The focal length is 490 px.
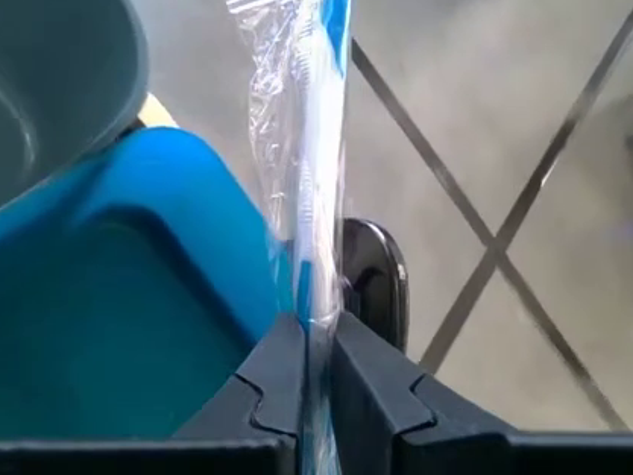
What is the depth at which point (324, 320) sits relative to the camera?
0.311ft

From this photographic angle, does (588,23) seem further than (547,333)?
Yes

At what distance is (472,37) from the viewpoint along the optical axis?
2.17 metres

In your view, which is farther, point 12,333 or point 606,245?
point 606,245

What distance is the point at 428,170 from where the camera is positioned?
5.744ft

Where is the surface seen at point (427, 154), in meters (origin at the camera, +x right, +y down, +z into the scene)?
(0.383, -0.291, 1.768)

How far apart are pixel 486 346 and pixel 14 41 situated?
172.5 centimetres

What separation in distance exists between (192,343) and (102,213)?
63 mm

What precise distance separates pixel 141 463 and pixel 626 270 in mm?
2864

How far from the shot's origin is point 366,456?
0.07m

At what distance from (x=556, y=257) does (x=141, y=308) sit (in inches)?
86.33

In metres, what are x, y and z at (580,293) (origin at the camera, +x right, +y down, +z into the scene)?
(1.100, 0.237, 2.154)

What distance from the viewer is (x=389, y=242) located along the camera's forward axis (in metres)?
0.22

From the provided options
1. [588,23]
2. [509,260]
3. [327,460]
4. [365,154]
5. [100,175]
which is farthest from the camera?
[588,23]

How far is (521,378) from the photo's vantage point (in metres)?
1.77

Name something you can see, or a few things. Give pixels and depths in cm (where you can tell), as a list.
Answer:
- clear wrapper (311, 140)
- blue bin (66, 351): 16.7 cm

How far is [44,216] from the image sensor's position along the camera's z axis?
5.71 inches

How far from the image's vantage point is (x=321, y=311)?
3.74 inches
